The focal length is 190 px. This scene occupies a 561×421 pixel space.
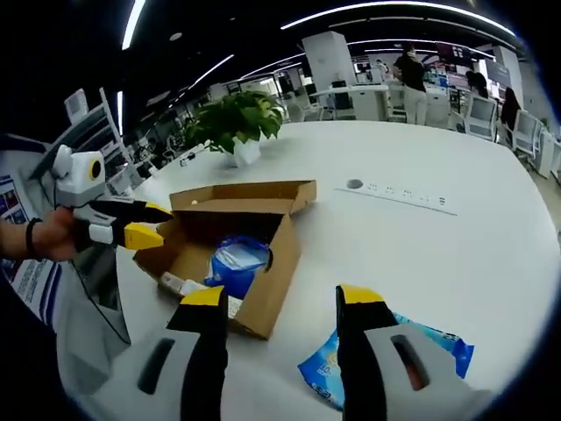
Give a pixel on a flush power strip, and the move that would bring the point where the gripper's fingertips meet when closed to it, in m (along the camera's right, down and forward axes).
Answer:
(399, 194), offset (0.240, -0.083, 0.210)

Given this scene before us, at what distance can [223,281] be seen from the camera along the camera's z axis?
9.35 inches

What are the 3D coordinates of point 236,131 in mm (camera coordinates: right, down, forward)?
(-153, -257, 577)

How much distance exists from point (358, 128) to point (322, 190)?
490 millimetres

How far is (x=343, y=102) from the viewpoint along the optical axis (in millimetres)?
3730

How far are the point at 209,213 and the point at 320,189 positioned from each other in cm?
25.8

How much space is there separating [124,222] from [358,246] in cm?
36.4

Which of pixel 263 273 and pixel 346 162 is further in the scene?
pixel 346 162

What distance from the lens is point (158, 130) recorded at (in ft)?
15.30

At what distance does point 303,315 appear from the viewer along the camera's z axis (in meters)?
0.22

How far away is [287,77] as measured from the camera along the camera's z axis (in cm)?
489.6

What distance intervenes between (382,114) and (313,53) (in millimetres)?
3260

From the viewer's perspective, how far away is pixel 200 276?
311 millimetres

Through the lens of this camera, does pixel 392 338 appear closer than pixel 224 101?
Yes

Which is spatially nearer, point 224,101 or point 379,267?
point 379,267

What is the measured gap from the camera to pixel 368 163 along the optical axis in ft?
1.53

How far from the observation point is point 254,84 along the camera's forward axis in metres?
5.17

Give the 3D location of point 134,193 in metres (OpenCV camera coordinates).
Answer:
(-1.160, -0.108, 1.119)
